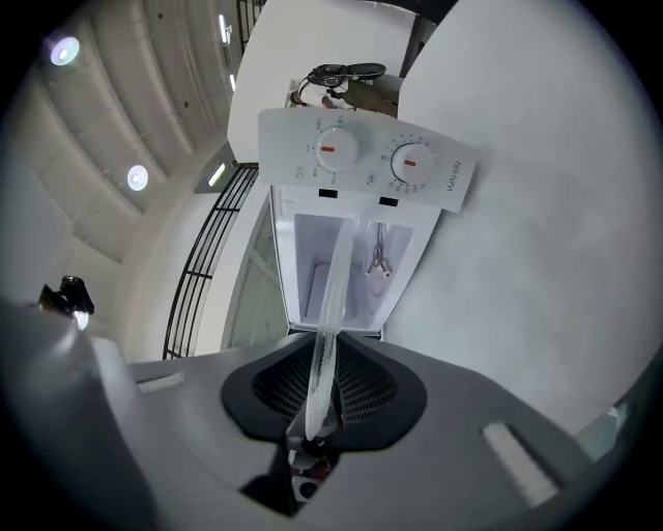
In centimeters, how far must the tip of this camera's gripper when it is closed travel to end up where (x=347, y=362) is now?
2.5

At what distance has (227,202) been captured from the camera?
2995mm

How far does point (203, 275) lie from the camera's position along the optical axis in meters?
2.426

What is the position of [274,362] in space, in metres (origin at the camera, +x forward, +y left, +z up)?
(0.069, 0.029, -0.051)

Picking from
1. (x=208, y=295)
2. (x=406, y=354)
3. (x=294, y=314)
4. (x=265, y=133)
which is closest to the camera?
(x=406, y=354)

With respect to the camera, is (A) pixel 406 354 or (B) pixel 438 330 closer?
(A) pixel 406 354

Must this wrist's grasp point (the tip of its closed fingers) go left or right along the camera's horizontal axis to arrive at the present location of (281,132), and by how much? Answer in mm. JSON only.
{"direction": "left", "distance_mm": 40}

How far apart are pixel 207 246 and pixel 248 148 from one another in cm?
214.8

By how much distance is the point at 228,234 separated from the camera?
9.035ft

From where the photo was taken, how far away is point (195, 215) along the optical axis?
9.269ft

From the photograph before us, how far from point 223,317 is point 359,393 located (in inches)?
108.40

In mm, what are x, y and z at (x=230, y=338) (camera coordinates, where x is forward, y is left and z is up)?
(2254, 1730, -1303)

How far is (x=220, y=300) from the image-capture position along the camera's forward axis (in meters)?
2.170

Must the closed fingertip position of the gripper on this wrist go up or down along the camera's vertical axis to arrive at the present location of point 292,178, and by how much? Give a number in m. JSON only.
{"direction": "up", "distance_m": 0.138}

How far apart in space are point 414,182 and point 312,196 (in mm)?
119

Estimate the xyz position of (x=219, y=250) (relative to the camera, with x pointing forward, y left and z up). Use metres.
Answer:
(2.638, 2.168, 0.226)

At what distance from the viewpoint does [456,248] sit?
0.708 ft

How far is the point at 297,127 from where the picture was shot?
11.5 centimetres

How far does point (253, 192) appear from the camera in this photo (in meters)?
2.901

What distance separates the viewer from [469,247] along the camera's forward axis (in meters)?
0.188

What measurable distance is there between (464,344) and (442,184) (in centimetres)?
21.7

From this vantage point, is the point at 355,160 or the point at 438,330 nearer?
the point at 355,160

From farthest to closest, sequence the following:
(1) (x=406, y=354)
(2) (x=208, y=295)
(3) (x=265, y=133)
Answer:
(2) (x=208, y=295), (3) (x=265, y=133), (1) (x=406, y=354)

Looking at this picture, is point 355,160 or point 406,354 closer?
point 406,354

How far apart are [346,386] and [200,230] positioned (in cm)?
389.1

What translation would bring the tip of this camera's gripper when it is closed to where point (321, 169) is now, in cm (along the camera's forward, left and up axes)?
(3.5, 0.3, 14.4)

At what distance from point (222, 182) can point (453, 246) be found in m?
4.678
